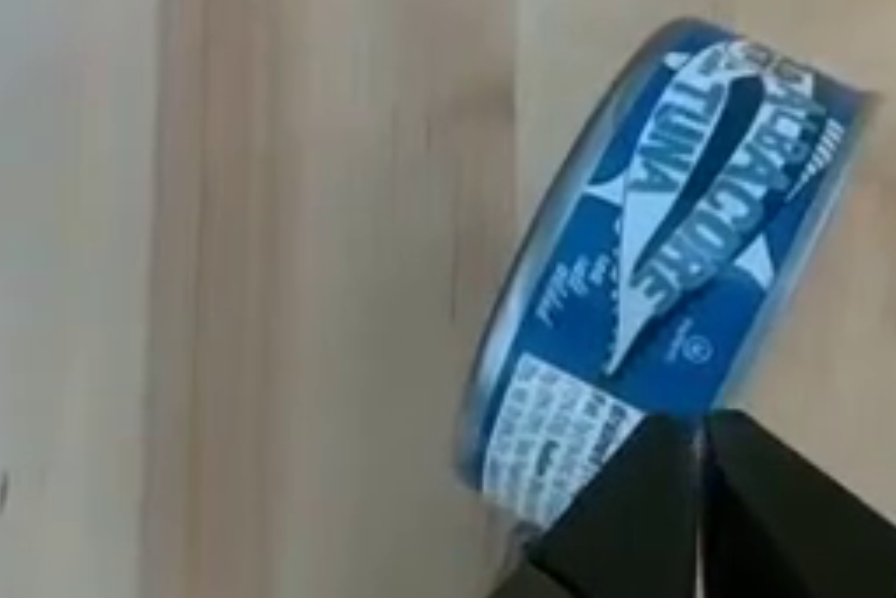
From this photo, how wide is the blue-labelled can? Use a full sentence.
The true width of the blue-labelled can is 3.3 cm.
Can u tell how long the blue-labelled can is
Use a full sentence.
In the real world, the longest dimension of the blue-labelled can is about 7.5 cm.
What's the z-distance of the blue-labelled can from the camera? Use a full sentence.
From the lens, the blue-labelled can is about 14.6 cm away.
